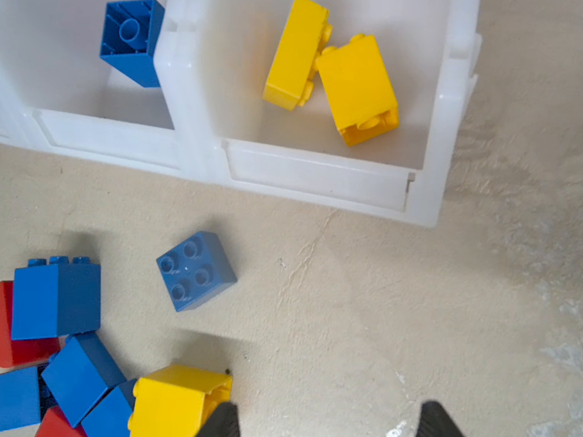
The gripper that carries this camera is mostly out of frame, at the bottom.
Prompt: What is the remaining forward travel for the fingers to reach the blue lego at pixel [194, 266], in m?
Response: 0.124m

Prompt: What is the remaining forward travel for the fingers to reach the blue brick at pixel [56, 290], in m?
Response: 0.124m

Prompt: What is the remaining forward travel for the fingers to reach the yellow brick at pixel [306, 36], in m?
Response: 0.162m

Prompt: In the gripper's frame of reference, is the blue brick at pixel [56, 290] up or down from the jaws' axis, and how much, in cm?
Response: down by 5.7cm

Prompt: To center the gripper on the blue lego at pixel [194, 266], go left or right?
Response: left

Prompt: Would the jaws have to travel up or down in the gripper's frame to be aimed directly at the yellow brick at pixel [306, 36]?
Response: up

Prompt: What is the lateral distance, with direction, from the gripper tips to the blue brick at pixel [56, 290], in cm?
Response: left by 15.8cm

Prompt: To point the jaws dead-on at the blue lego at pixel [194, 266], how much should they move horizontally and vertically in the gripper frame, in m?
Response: left by 0.074m; down by 0.041m

